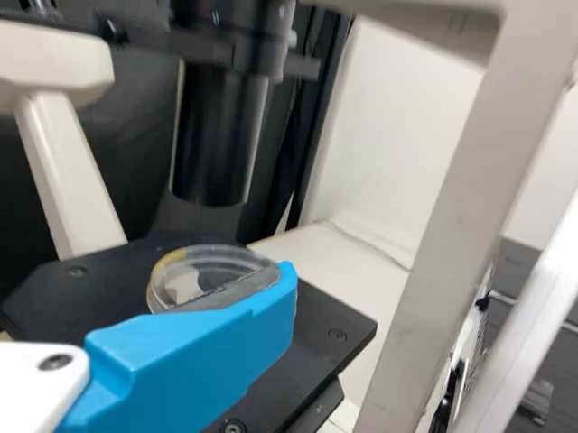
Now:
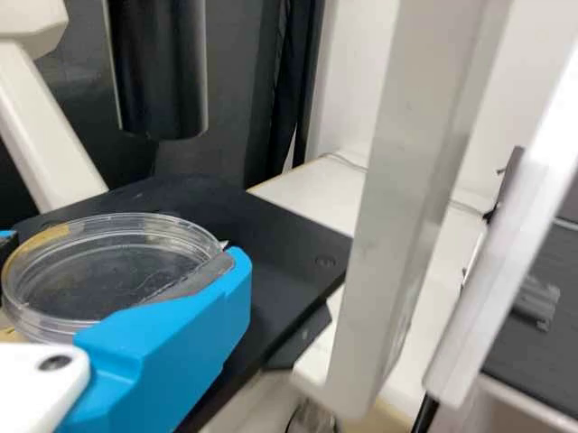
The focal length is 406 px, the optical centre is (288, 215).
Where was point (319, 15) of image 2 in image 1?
[327, 95]
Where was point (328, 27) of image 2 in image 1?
[334, 106]
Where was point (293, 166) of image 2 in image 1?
[287, 228]
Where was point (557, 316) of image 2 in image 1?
[551, 411]
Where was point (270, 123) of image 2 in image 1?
[269, 184]
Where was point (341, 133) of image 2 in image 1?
[337, 203]
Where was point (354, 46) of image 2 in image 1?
[357, 125]
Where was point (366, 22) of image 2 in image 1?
[370, 106]
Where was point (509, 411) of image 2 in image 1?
out of view
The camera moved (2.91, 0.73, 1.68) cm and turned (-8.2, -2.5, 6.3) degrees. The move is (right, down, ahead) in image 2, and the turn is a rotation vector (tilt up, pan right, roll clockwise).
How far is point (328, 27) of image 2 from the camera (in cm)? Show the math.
Same point in image 1: (334, 106)
Lens distortion: small
Corrected for the turn = (334, 106) rotated by (8.2, 2.5, -6.3) degrees = (339, 34)
Disparity in x = 339 − 328 = 11 px
Pixels from centre = 339 − 288 = 51 px
Depth = (focal length × move right − pixels from centre × move ahead) ÷ disparity = (406 × 2.91 − 51 × 1.68) ÷ 11 = (1181.46 − 85.68) ÷ 11 = 1095.78 ÷ 11 = 99.6 cm
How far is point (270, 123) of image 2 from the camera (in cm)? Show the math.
Same point in image 1: (269, 184)
Lens distortion: small
Corrected for the turn = (269, 184) rotated by (8.2, 2.5, -6.3) degrees = (280, 126)
Disparity in x = 280 − 270 = 10 px
Pixels from centre = 280 − 288 = -8 px
Depth = (focal length × move right − pixels from centre × move ahead) ÷ disparity = (406 × 2.91 − (-8) × 1.68) ÷ 10 = (1181.46 − (-13.44)) ÷ 10 = 1194.9 ÷ 10 = 119.5 cm
